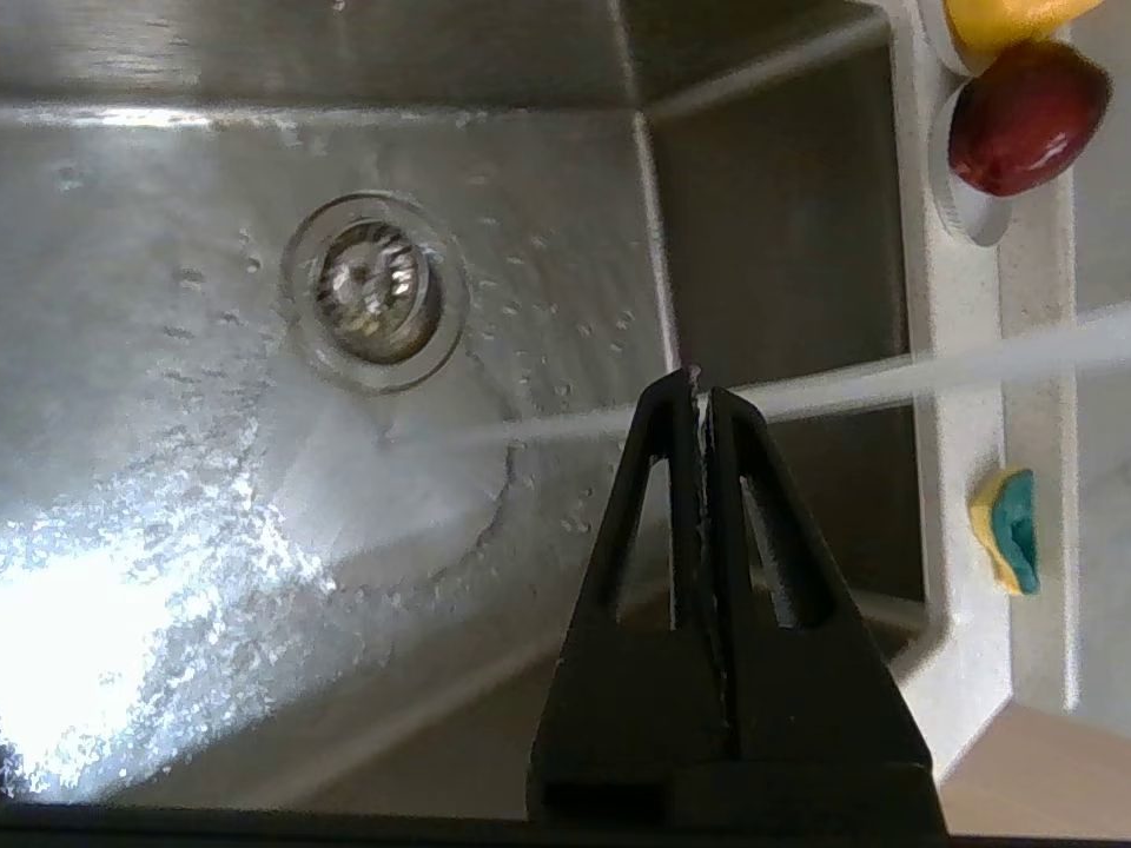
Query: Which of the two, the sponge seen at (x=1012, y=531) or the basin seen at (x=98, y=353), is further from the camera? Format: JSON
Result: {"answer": "sponge"}
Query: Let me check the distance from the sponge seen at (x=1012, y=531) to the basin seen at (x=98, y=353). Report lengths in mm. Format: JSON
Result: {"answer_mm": 572}
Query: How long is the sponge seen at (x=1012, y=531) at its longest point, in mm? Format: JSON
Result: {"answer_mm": 92}
